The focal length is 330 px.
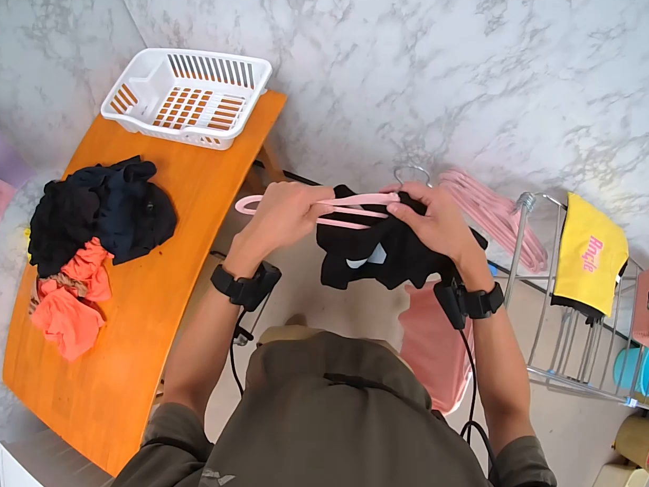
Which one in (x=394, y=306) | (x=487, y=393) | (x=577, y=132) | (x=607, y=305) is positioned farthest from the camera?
(x=394, y=306)

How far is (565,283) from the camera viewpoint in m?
0.664

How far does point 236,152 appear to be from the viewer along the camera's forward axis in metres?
0.787

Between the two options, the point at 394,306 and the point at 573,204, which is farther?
the point at 394,306

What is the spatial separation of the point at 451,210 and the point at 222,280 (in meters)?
0.288

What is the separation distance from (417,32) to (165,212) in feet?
2.251

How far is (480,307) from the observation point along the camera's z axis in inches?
14.49

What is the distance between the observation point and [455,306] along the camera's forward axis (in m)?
0.405

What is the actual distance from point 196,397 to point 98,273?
53.9 centimetres

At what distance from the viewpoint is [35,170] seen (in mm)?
608

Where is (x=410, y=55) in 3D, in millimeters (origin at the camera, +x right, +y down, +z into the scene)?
(194, -428, 627)

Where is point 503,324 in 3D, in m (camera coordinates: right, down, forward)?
(0.225, 0.099, 0.354)

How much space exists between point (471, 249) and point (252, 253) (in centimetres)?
26.6

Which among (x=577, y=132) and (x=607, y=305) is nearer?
(x=577, y=132)

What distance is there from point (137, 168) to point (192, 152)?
0.563ft

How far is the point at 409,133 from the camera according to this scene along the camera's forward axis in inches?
35.65

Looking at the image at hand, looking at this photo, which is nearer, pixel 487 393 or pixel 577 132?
pixel 487 393

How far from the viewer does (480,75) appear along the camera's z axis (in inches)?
23.13

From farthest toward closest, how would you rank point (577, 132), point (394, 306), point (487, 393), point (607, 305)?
1. point (394, 306)
2. point (607, 305)
3. point (577, 132)
4. point (487, 393)

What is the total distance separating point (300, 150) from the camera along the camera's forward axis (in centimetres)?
124.7

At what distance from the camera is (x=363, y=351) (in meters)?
0.512

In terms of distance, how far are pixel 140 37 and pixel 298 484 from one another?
1194mm

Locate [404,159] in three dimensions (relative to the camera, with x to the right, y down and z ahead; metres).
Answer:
(0.261, -0.277, 1.018)
